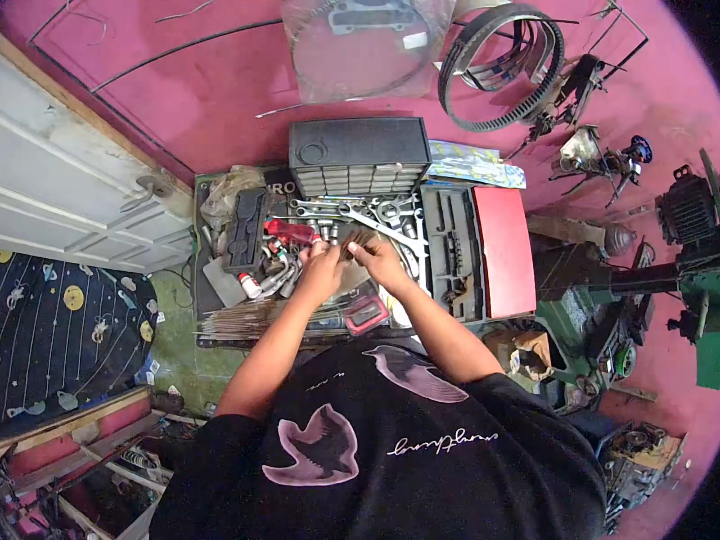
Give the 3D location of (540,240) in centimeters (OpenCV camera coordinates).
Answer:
(104.4, -16.5, 134.6)

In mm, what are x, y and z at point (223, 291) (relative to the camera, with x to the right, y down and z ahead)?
(-356, 56, 661)

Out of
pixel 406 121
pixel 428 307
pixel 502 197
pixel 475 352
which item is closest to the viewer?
pixel 475 352

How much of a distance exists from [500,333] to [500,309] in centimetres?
75.2

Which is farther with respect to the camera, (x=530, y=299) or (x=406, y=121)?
(x=530, y=299)

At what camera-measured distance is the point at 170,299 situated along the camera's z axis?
1.361 m

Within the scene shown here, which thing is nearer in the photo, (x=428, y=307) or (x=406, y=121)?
(x=428, y=307)

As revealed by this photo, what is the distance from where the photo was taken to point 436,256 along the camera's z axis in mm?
720

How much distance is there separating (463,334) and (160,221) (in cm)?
104.7

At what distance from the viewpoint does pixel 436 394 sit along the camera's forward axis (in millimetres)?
329

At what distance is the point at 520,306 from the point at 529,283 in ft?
0.241

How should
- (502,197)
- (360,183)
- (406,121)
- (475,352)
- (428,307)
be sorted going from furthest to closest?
1. (502,197)
2. (360,183)
3. (406,121)
4. (428,307)
5. (475,352)

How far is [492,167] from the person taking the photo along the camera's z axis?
2.292ft

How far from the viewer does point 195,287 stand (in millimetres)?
674

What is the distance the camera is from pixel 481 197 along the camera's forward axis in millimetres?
730

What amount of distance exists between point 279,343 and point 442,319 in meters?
0.282

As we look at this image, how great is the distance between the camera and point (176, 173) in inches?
25.07

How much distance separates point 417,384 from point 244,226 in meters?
0.531

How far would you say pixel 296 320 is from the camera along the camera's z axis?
485 mm

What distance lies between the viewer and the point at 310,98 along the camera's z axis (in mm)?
376

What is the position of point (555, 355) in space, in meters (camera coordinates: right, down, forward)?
(1.029, 0.434, 1.133)

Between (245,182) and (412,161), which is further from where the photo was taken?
(245,182)

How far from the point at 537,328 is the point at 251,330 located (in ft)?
5.095
